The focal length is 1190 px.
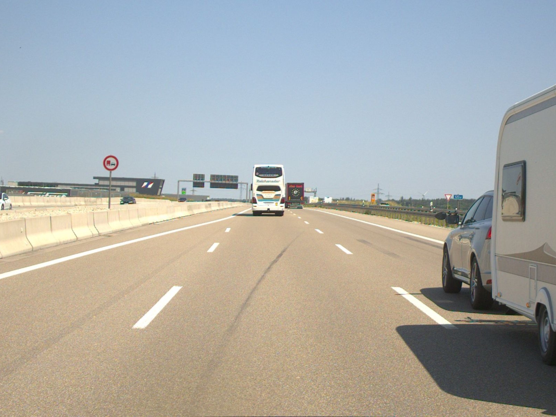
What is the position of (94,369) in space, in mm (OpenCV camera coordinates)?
(-1570, 1370, 10197)

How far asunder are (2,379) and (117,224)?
36043 millimetres

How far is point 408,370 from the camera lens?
34.4 feet

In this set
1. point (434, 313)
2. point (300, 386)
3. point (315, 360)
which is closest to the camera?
point (300, 386)

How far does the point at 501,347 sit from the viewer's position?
39.9 feet

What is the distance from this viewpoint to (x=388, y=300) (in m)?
17.3

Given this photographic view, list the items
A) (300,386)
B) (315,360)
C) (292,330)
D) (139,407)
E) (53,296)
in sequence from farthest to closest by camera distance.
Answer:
(53,296)
(292,330)
(315,360)
(300,386)
(139,407)

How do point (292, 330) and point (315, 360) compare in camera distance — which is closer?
point (315, 360)

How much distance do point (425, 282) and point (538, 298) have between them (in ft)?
30.9

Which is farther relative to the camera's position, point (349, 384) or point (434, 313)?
point (434, 313)

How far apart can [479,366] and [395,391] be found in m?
1.70

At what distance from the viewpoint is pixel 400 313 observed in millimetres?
15478

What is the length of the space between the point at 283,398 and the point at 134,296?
871cm

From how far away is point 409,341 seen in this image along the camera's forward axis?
12463 millimetres

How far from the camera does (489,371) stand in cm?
1039

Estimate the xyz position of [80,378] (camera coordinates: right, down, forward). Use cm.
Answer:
(-163, 139, 983)

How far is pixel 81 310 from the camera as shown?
15.2 metres

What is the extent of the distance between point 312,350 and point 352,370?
4.29ft

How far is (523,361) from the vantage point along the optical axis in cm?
1102

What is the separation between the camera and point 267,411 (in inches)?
331

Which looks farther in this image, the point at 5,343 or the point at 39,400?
the point at 5,343

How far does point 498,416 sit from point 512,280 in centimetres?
622

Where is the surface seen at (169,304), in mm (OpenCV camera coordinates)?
(-1467, 1293, 16127)
